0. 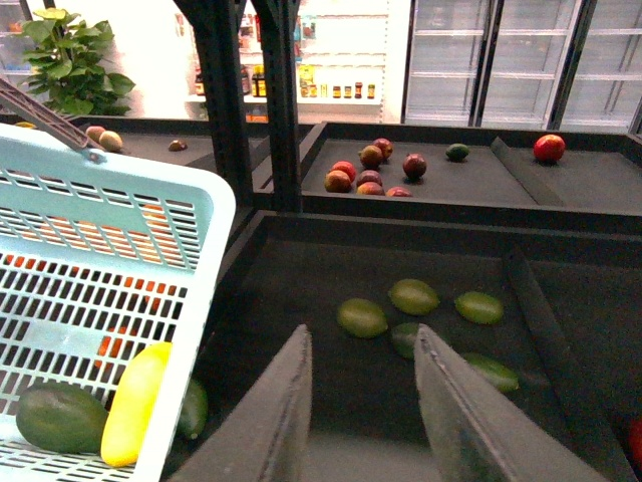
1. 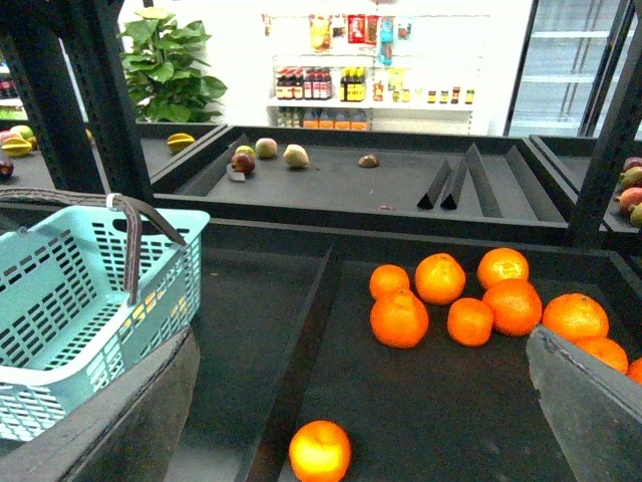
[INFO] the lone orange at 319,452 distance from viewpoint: 46 centimetres
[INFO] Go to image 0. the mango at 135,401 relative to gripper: Left 18 centimetres; down 25 centimetres; forward 18 centimetres
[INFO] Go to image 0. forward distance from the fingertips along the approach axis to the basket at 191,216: 27 centimetres
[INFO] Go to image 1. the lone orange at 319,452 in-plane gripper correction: Left 1 centimetre; down 37 centimetres
